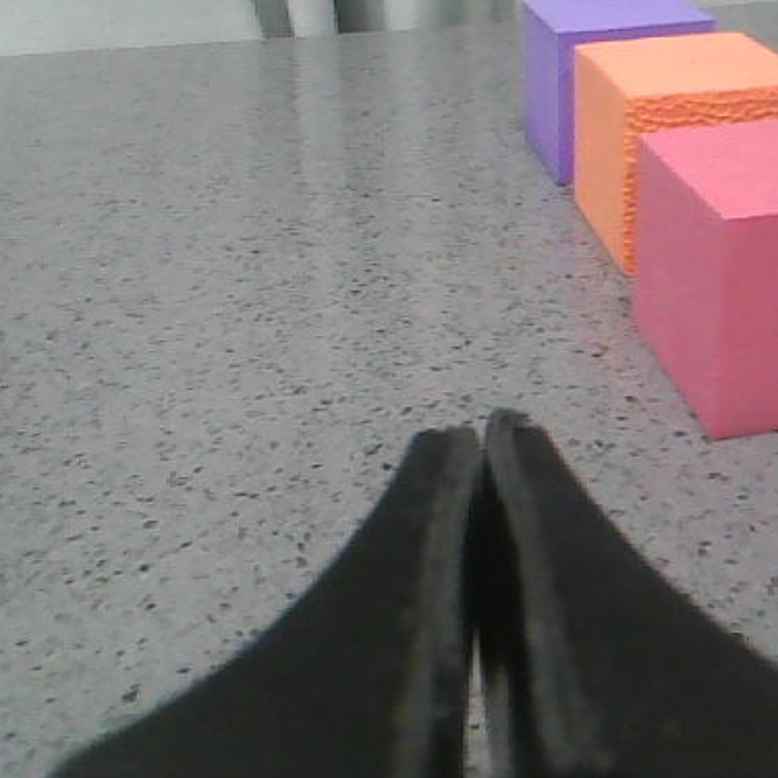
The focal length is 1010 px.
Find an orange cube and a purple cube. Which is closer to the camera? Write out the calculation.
Orange cube: pixel (712, 77), depth: about 31.1 cm
Purple cube: pixel (561, 19), depth: about 39.0 cm
Depths: 31.1 < 39.0
Closer to the camera: orange cube
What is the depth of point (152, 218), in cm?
38.0
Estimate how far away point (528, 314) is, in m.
0.306
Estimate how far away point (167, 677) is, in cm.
18.9
